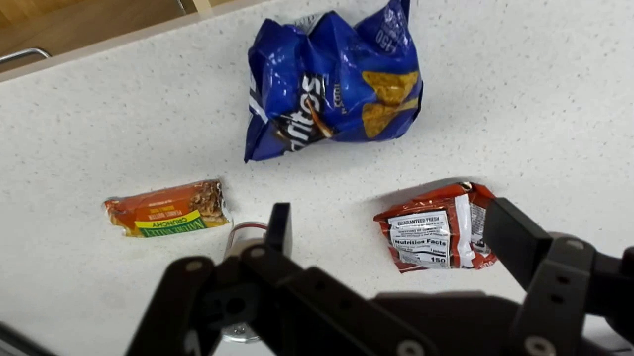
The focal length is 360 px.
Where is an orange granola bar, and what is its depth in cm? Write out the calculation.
Location: (163, 210)
Endpoints: (110, 221), (223, 201)
Size in the image = sqrt((223 - 110)^2 + (221 - 201)^2) = 115 px
Real size: about 11.4 cm
Depth = focal length * real size / size in the image = 360 * 11.4 / 115 = 35.7 cm
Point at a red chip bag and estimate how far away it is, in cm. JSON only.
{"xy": [421, 237], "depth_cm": 32.8}
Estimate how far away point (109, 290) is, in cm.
47.1
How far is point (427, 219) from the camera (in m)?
0.324
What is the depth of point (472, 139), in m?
0.309
